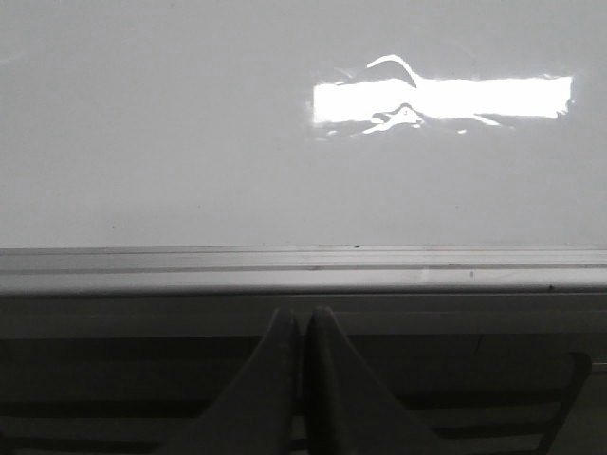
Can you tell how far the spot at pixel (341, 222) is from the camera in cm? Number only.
21.4
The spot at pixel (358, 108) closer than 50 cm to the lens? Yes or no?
Yes.
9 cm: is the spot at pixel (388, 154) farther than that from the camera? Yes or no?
Yes.
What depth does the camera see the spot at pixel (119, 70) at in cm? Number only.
22.3
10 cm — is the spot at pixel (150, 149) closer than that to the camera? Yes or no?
No.
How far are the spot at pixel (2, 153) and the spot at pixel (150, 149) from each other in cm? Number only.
6.5
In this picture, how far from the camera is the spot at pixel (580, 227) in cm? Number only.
21.8
